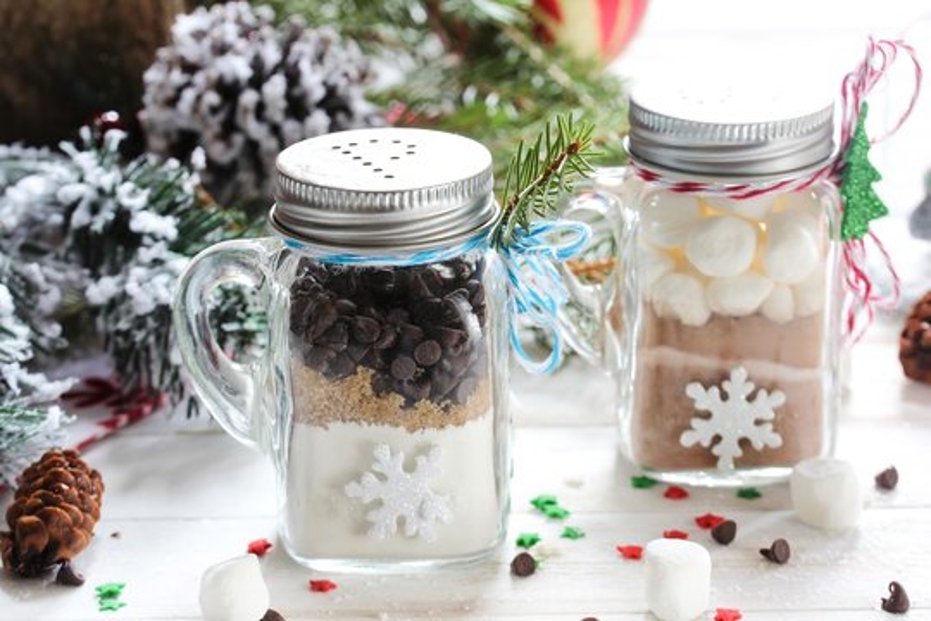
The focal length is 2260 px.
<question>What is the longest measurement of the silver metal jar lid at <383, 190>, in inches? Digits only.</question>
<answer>1.7</answer>
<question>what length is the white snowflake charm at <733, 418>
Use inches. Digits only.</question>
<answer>1.0</answer>
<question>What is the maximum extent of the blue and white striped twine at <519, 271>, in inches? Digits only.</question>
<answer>2.4</answer>
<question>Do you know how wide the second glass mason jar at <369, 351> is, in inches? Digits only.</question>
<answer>2.6</answer>
